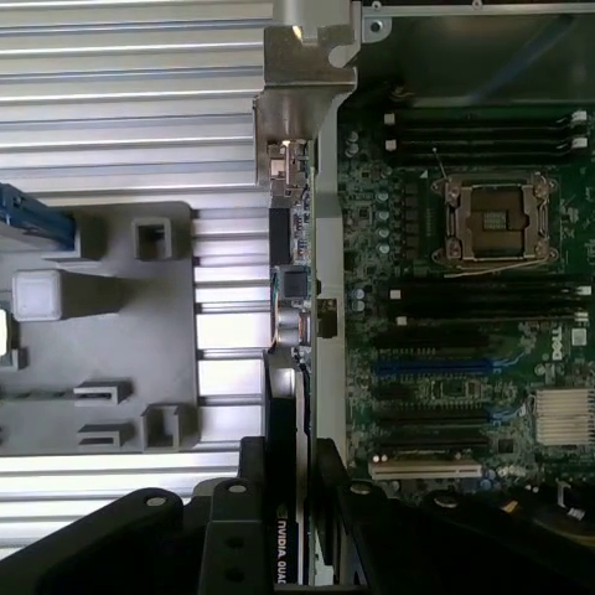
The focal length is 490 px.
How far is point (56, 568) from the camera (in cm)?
8.3
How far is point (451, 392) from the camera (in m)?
0.392
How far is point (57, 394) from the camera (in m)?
0.408
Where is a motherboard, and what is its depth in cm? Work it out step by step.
Location: (496, 222)
Edges: (493, 108), (496, 490)
Apparent size = √((496 - 493)² + (490 - 108)²) = 382 px
Actual size ≈ 30.3 cm
Depth = focal length × actual size / apparent size = 490 × 30.3 / 382 = 38.9 cm
